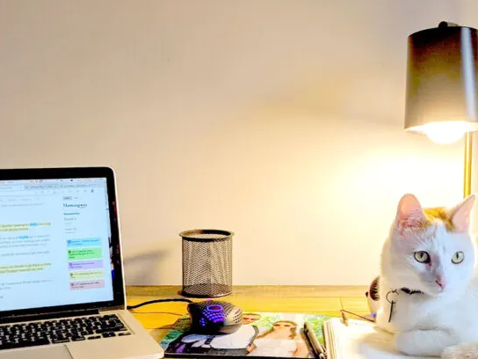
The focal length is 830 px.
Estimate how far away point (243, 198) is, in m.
1.312
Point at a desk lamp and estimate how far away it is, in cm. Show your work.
Pixel: (447, 87)
Edges: (440, 24), (465, 195)
Apparent size = sqrt((465 - 440)^2 + (195 - 24)^2) = 173 px
Physical size: about 23.4 cm
Distance from the camera = focal length * physical size / apparent size = 830 * 23.4 / 173 = 112.3 cm
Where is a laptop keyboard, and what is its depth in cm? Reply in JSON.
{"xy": [5, 337], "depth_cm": 99.8}
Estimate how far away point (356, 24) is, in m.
1.264
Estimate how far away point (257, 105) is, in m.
1.284
